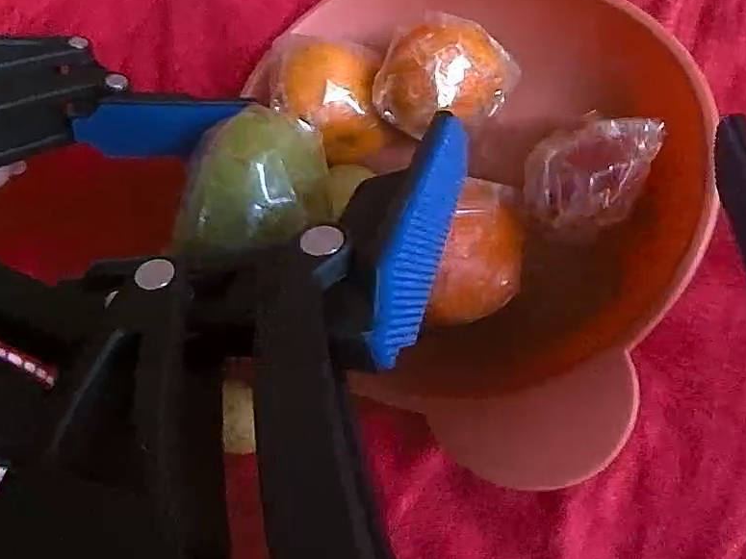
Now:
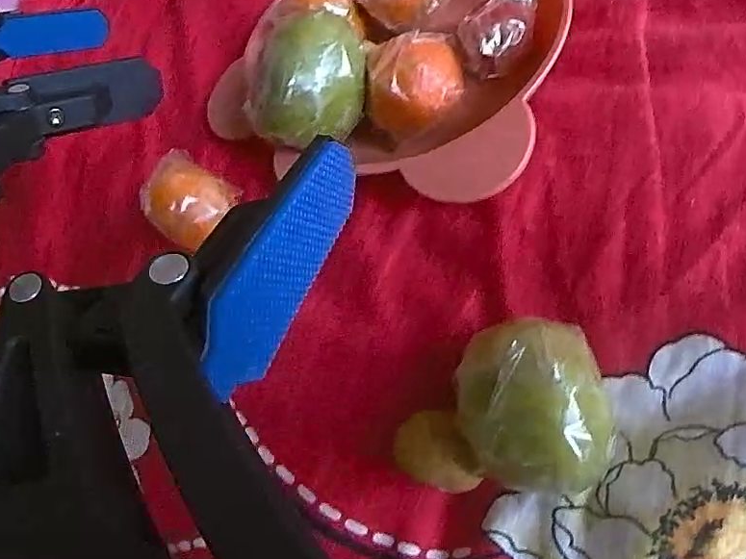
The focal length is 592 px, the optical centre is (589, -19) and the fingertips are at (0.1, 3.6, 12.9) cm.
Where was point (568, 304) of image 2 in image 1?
out of view
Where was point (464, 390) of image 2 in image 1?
out of view
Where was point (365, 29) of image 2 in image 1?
[382, 136]
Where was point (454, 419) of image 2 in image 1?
out of view
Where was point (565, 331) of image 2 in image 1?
out of view
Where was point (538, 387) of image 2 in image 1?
out of view
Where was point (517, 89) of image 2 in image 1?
[620, 331]
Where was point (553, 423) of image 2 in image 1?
out of view
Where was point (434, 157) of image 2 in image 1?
[482, 413]
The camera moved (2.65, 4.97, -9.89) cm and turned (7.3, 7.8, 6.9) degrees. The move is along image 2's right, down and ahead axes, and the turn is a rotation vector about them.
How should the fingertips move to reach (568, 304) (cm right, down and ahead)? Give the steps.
Match in image 1: out of view, so can't triangulate
Depth by eye ≈ 15.4 cm
Right of the camera ≈ -0.6 cm
Down from the camera ≈ 9.4 cm
From the fingertips = (right, down, depth) − fingertips = (-0.6, 9.4, 15.4) − (0.1, 3.6, 12.9) = (-0.7, 5.8, 2.5) cm
Is that point where the fingertips would close? no
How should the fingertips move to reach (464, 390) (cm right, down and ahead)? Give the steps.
Match in image 1: out of view, so can't triangulate
Depth by eye ≈ 12.0 cm
Right of the camera ≈ -3.1 cm
Down from the camera ≈ 10.3 cm
From the fingertips = (right, down, depth) − fingertips = (-3.1, 10.3, 12.0) − (0.1, 3.6, 12.9) = (-3.2, 6.7, -0.9) cm
Is that point where the fingertips would close? no
